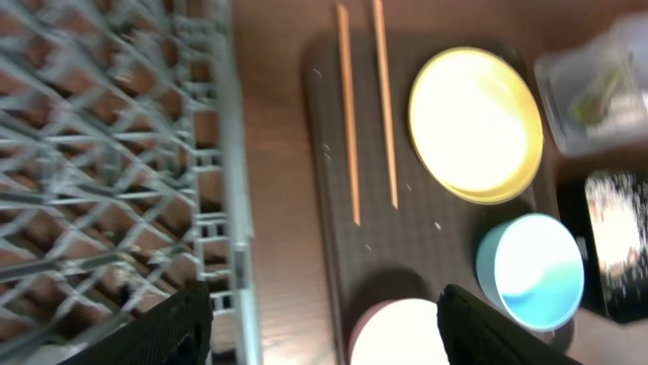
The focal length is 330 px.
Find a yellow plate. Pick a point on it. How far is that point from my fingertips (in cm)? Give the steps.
Where the fingertips would meet: pixel (323, 299), depth: about 9.5 cm
Yellow plate: pixel (476, 125), depth: about 40.9 cm
Ahead = object depth - fingertip depth = 40.9 - 9.5 = 31.4 cm
Right of the fingertips: about 18.8 cm
Down from the fingertips: about -10.6 cm
Total distance = sqrt(ahead^2 + right^2 + down^2) = sqrt(31.4^2 + 18.8^2 + (-10.6)^2) = 38.1 cm
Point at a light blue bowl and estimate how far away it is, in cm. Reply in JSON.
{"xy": [530, 262], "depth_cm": 40.3}
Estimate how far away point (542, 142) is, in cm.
40.7
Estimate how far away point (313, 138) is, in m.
0.356
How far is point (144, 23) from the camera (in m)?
0.316
